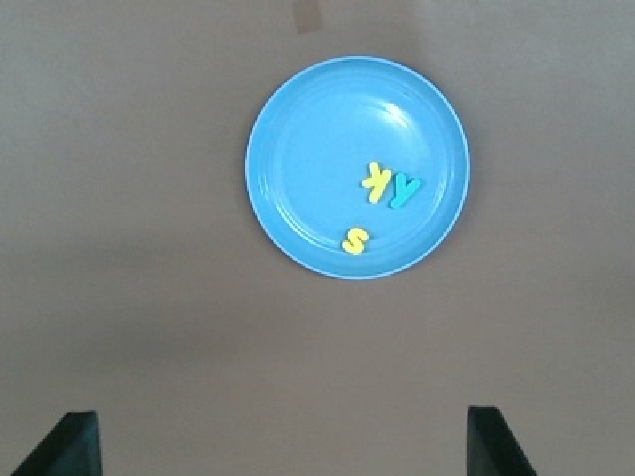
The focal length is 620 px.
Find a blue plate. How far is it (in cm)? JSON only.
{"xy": [350, 114], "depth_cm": 56.0}
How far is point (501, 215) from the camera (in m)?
0.58
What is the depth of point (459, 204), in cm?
54.7
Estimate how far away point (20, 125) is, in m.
0.57
